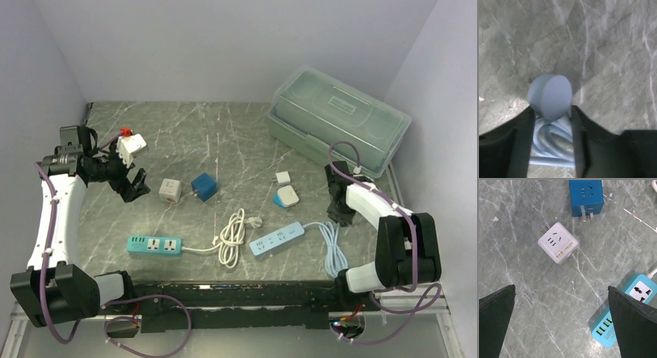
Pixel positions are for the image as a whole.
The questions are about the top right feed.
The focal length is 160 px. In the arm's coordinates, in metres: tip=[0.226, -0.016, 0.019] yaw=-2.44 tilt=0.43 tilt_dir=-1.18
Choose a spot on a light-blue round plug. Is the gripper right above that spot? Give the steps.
Light-blue round plug: pixel (550, 95)
Where the gripper would land: (553, 108)
Error right in the picture ≈ -0.004 m
Error up in the picture ≈ 0.020 m
Picture right, in the arm's axes = (cos(yaw), sin(yaw)) = (cos(-2.44), sin(-2.44)) = (-0.764, -0.645)
Picture up, in the arm's axes = (-sin(yaw), cos(yaw)) = (0.645, -0.764)
Move = error right × picture right + error up × picture up = -0.004 × (-0.764, -0.645) + 0.020 × (0.645, -0.764) = (0.016, -0.013) m
Target = tip + move = (0.226, -0.016) + (0.016, -0.013) = (0.242, -0.029) m
Distance to move = √(0.016² + (-0.013)²) = 0.021 m
Lined up (within 0.02 m)? 0.021 ≥ 0.02, so no
